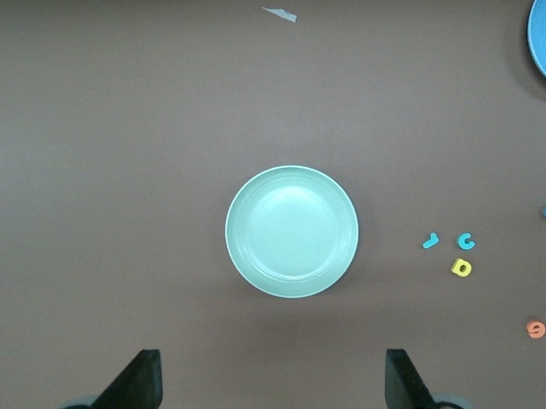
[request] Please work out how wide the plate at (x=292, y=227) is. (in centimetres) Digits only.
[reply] 19.6
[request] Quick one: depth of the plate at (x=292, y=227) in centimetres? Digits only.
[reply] 58.1
